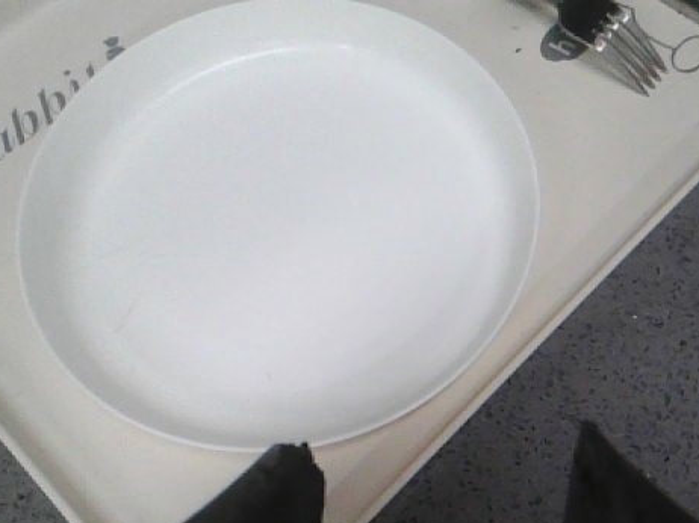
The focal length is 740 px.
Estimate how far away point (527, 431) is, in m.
0.253
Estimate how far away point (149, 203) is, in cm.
28.4
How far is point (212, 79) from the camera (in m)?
0.303
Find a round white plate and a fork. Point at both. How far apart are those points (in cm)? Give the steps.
Round white plate: pixel (280, 210), depth ≈ 28.2 cm
Fork: pixel (605, 26), depth ≈ 30.1 cm
Gap in the image plane ≈ 14.9 cm
Depth gap = 30.1 − 28.2 = 1.9 cm
Distance = √(gap in the image plane² + depth gap²) = √(14.9² + 1.9²) = 15.0 cm
